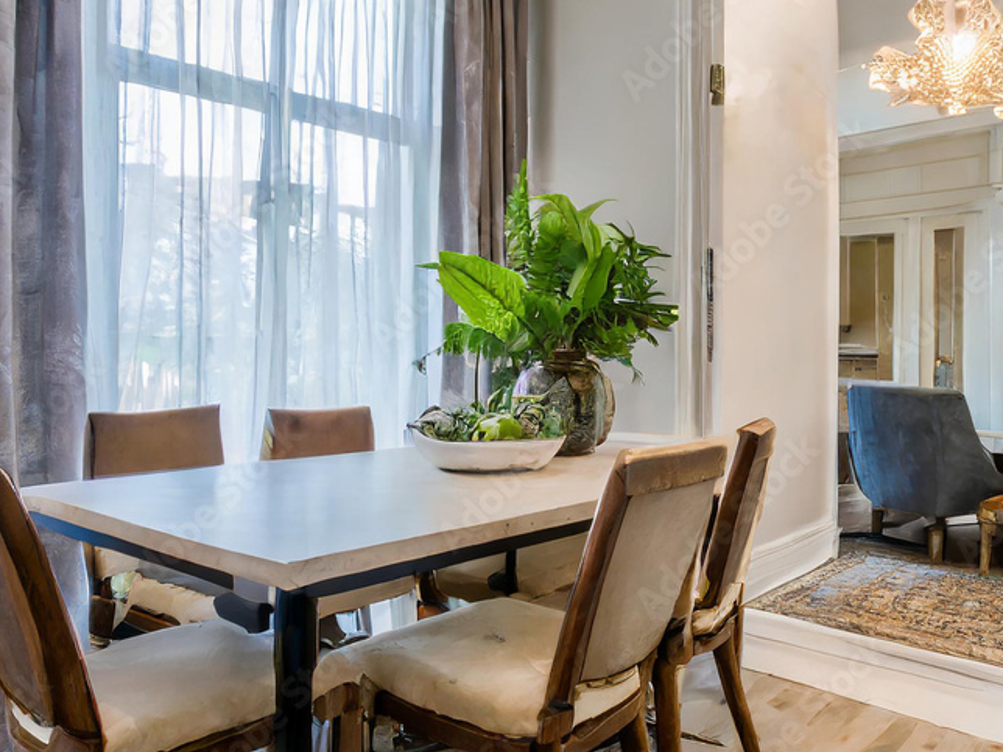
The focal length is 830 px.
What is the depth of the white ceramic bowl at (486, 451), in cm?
171.9
